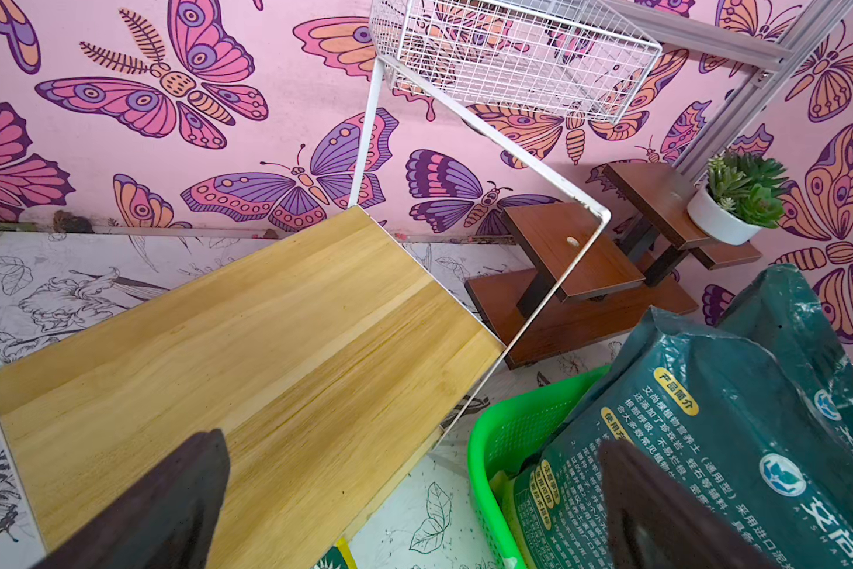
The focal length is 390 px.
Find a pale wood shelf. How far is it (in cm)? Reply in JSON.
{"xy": [234, 345], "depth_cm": 27.8}
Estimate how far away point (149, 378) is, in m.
0.248
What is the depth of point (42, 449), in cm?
21.0
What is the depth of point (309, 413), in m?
0.261
